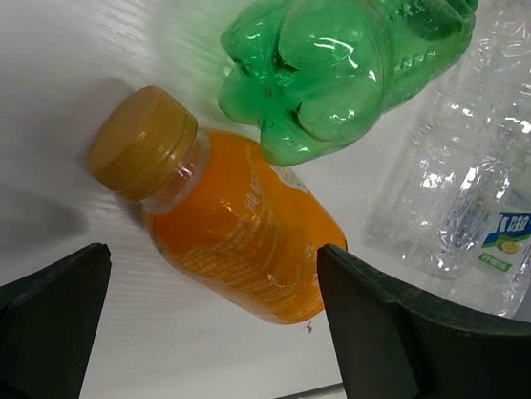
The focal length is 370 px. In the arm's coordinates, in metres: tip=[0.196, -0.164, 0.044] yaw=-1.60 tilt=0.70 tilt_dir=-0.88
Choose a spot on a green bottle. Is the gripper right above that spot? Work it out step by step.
Green bottle: pixel (330, 52)
Spot straight below the gripper: (213, 251)
Offset right in the image ≈ 0.029 m
Offset up in the image ≈ 0.073 m
Image right, in the arm's axes = (cos(yaw), sin(yaw)) = (cos(-1.60), sin(-1.60)) = (-0.029, -1.000)
Image up, in the arm's axes = (-sin(yaw), cos(yaw)) = (1.000, -0.029)
Move = offset right × image right + offset up × image up = 0.029 × (-0.029, -1.000) + 0.073 × (1.000, -0.029) = (0.072, -0.031) m
Target = tip + move = (0.196, -0.164) + (0.072, -0.031) = (0.268, -0.195) m
Distance to move = √(0.072² + (-0.031)²) = 0.078 m
Lined up (within 0.02 m)? 0.078 ≥ 0.02, so no
